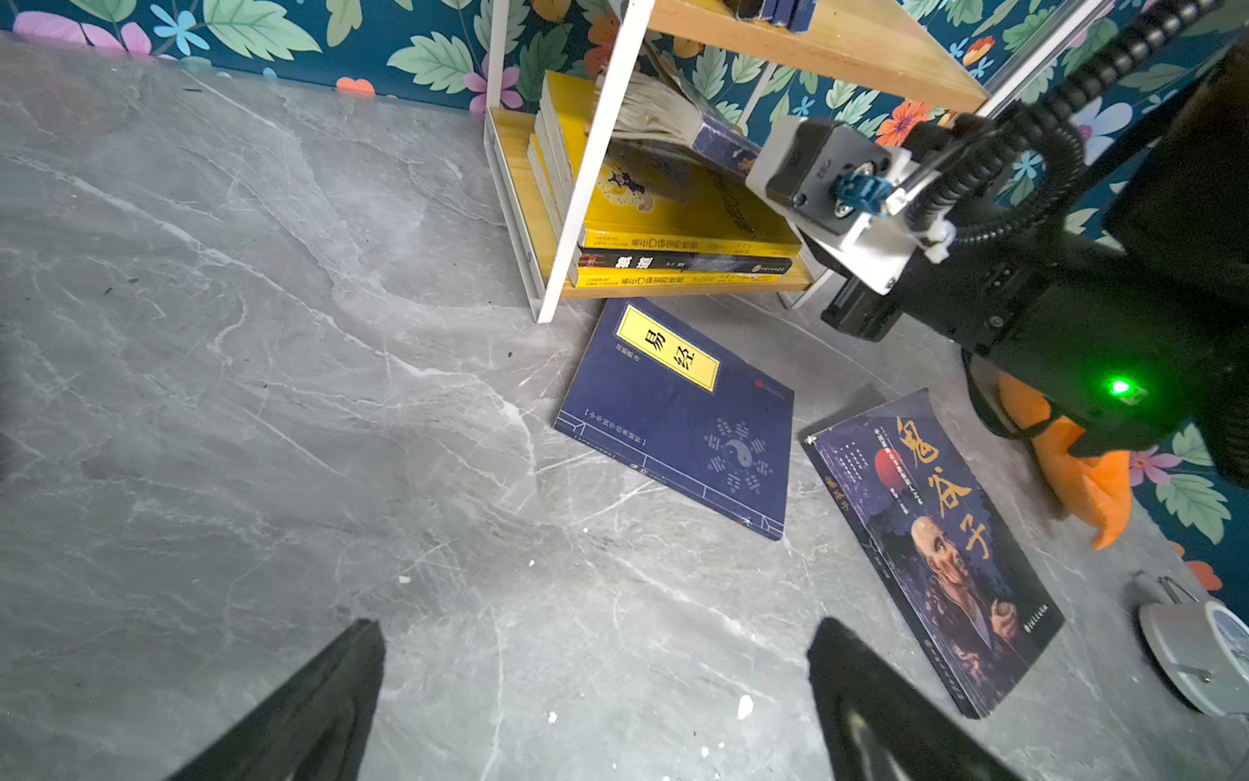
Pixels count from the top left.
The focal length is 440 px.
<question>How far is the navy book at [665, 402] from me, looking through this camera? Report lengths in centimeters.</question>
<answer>34.2 centimeters.</answer>
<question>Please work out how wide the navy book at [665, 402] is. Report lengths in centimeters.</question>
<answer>18.4 centimeters.</answer>
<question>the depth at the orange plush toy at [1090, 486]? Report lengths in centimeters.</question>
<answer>41.7 centimeters.</answer>
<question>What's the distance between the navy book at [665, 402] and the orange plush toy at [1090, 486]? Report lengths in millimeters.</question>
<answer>434 millimeters.</answer>
